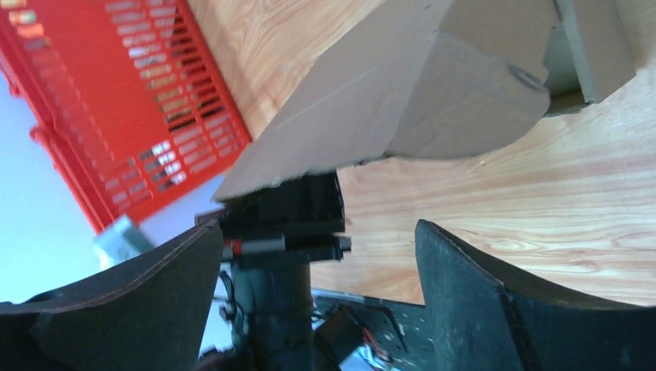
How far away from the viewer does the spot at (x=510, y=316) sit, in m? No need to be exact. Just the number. 0.08
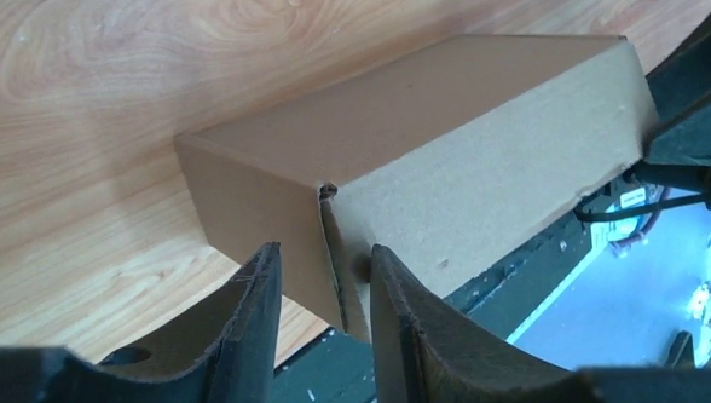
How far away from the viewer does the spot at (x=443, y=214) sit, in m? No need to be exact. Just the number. 0.17
